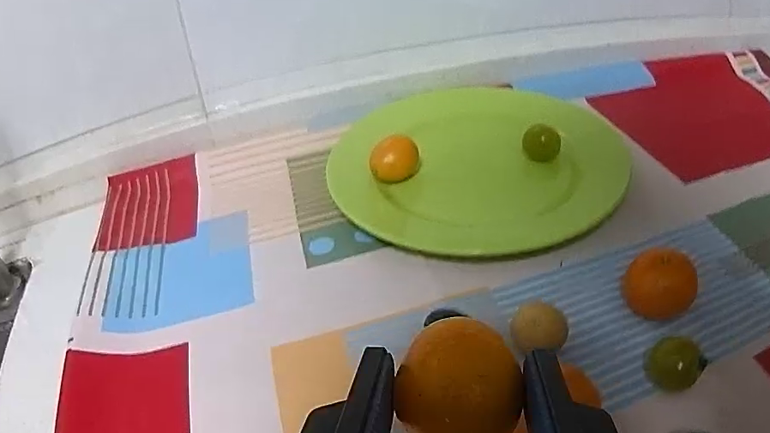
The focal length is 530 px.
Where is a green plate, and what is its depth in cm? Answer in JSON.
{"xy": [475, 198], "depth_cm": 36.3}
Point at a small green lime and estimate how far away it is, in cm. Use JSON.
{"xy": [676, 360], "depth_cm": 22.8}
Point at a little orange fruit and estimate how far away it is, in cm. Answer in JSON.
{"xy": [394, 159], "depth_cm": 36.5}
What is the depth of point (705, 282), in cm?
29.5
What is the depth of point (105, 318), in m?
0.276
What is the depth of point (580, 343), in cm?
26.7
